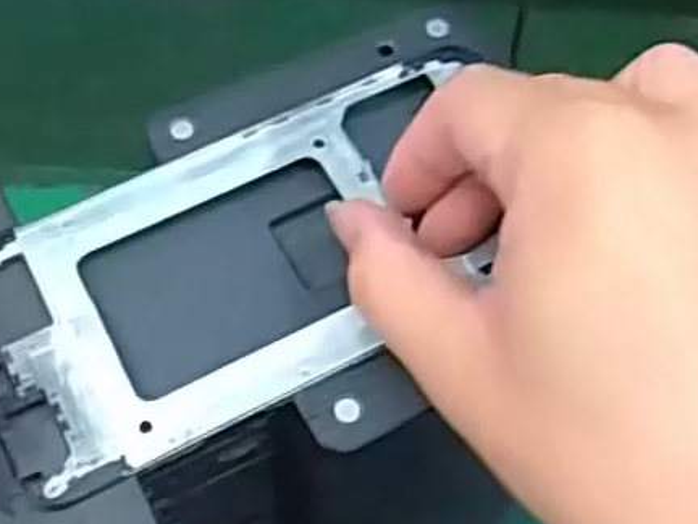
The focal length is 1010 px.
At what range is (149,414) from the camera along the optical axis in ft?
0.776

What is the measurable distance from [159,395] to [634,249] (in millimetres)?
117

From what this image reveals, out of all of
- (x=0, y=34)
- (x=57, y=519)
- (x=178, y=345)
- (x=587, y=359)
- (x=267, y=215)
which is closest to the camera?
(x=587, y=359)

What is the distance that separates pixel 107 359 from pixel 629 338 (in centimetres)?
12.6

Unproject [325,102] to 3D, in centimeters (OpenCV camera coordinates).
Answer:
(-0.7, -4.5, 28.2)

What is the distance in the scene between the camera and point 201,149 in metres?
0.275

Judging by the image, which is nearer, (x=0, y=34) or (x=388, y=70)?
(x=388, y=70)

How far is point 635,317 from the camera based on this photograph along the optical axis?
180mm

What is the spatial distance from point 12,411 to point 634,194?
0.490 ft

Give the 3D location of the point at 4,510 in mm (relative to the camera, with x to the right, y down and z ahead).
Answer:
(-77, 55, 224)

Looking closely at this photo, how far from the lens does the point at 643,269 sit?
0.182m

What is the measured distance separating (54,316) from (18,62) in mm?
382

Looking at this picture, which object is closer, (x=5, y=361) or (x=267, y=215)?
(x=5, y=361)

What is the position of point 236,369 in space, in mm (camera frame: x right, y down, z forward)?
(-27, 26, 244)

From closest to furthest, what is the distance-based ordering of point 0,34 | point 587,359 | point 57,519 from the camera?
point 587,359 → point 57,519 → point 0,34

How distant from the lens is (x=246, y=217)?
272mm

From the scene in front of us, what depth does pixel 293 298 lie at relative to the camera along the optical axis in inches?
10.12

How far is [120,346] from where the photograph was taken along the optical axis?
0.807ft

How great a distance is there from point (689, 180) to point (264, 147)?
12.3 cm

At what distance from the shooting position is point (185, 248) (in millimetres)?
266

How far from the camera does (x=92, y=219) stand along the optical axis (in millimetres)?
264

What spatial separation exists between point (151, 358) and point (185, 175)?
0.054 metres

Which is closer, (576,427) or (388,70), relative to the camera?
(576,427)
